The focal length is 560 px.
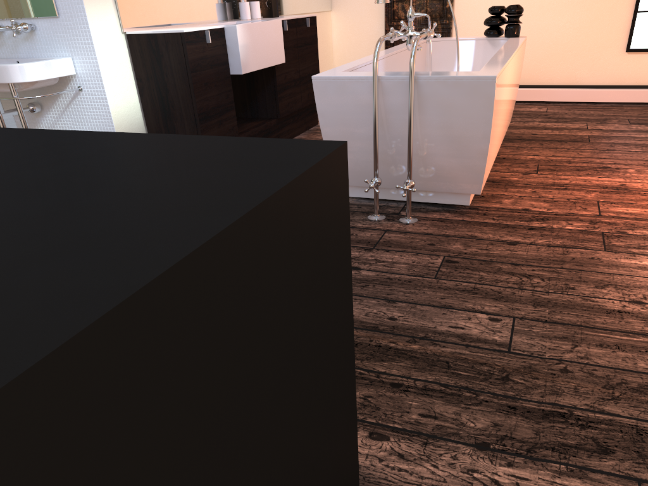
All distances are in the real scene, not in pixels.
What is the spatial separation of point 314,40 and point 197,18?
117cm

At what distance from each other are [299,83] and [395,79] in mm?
2044

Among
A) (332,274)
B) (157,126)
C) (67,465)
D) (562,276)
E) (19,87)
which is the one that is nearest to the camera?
(67,465)

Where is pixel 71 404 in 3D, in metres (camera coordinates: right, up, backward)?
(-0.17, -0.10, -0.39)

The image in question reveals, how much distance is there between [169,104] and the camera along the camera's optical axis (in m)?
3.14

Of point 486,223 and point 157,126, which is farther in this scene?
point 157,126

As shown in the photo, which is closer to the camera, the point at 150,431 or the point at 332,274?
the point at 150,431

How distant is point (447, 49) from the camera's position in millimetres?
4181

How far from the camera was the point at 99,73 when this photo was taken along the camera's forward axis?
9.55 ft

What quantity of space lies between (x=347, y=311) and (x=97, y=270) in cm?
55

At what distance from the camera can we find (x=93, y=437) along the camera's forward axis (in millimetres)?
413

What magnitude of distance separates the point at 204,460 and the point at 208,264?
0.68 ft

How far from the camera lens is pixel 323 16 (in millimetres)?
5565

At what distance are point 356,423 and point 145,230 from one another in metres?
0.74

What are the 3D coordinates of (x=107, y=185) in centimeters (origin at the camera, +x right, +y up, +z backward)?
(-27, 10, -70)

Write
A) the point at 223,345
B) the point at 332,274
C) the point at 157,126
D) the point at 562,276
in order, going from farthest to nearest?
the point at 157,126
the point at 562,276
the point at 332,274
the point at 223,345

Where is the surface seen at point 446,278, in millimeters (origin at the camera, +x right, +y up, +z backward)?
(462, -48, -2114)

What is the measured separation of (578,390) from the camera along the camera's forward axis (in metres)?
1.50

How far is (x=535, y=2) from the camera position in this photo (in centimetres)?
507

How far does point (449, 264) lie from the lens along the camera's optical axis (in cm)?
222

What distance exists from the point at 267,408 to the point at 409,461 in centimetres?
72

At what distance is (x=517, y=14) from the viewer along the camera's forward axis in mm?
3871

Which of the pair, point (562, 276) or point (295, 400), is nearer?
point (295, 400)
